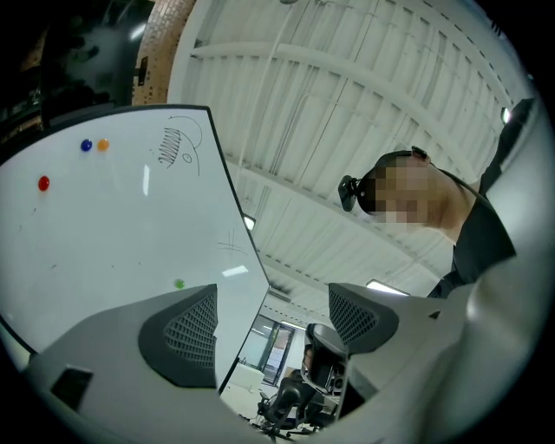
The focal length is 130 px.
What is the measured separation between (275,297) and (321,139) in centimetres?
369.8

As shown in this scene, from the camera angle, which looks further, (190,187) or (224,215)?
(224,215)

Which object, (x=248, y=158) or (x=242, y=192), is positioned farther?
(x=242, y=192)

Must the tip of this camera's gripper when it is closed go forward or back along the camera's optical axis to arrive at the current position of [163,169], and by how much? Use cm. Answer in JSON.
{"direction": "forward", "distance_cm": 18.5}

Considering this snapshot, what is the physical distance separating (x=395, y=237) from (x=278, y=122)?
2215mm

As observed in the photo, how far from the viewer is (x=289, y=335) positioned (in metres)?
4.045

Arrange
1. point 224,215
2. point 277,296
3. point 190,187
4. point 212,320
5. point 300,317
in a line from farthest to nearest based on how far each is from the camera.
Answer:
1. point 300,317
2. point 277,296
3. point 224,215
4. point 190,187
5. point 212,320

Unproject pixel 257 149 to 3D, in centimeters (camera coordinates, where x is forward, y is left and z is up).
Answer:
(151.7, 23.7, 89.3)

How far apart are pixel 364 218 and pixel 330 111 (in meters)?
1.351

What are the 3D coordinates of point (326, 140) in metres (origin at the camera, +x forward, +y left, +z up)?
(1.224, -0.530, 0.863)

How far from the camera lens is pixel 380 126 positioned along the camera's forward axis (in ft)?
3.103

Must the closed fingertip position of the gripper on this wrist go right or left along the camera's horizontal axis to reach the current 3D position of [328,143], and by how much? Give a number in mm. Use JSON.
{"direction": "right", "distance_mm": 544}

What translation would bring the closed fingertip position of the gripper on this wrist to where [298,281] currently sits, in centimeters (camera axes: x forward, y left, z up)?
(254.1, -46.2, -126.1)

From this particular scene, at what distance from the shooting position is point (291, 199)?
1772mm

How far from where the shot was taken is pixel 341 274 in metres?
2.334

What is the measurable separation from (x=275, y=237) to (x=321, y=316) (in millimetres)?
3762

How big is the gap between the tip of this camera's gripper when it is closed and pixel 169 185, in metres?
0.419

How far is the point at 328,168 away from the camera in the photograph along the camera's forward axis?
54.89 inches

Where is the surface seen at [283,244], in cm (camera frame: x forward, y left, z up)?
(236.3, -11.4, -43.2)

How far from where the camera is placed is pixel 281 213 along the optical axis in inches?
77.90

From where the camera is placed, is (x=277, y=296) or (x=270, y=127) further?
(x=277, y=296)

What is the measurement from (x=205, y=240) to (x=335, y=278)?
2.754 meters

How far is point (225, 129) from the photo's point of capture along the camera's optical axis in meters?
1.473

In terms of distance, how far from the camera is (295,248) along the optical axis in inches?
91.81

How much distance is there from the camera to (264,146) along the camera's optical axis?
1.472m

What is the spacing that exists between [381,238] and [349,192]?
1.711 metres

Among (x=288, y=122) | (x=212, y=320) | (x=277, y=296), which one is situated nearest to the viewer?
(x=212, y=320)
